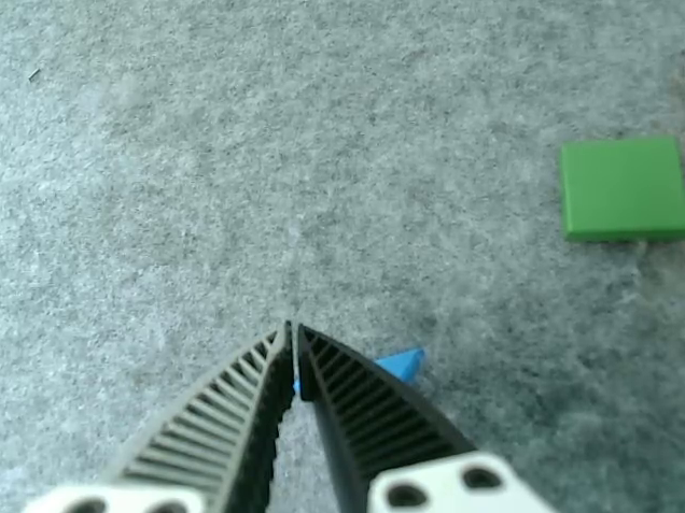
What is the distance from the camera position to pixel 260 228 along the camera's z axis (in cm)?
20.6

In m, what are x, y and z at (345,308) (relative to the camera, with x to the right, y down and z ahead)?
(0.001, 0.020, 0.183)

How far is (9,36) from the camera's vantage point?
30.8 cm

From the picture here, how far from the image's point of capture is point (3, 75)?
294mm

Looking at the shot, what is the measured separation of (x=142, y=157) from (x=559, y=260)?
194 millimetres

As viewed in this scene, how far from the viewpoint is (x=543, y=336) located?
16.1 centimetres

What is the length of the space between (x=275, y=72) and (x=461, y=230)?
121mm

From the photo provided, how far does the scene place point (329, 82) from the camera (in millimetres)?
222

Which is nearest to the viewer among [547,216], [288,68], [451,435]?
[451,435]

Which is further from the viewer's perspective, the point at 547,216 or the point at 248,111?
the point at 248,111

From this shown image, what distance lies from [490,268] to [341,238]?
5.8cm

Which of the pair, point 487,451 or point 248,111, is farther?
point 248,111

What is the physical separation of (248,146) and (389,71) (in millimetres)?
71

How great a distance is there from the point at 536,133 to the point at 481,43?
5.0 centimetres

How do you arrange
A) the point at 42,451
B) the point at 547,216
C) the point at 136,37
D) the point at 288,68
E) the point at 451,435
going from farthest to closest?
the point at 136,37 > the point at 288,68 > the point at 42,451 > the point at 547,216 > the point at 451,435

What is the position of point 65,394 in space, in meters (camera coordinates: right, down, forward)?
(-0.117, 0.058, 0.205)

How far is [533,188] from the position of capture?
178 mm

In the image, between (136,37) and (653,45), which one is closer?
(653,45)

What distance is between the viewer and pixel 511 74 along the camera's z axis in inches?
7.74

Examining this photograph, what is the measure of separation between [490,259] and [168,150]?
16.0 cm

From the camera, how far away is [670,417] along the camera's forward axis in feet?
0.473

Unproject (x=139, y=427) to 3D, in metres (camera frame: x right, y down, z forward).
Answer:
(-0.080, 0.067, 0.191)

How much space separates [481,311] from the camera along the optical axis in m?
0.169
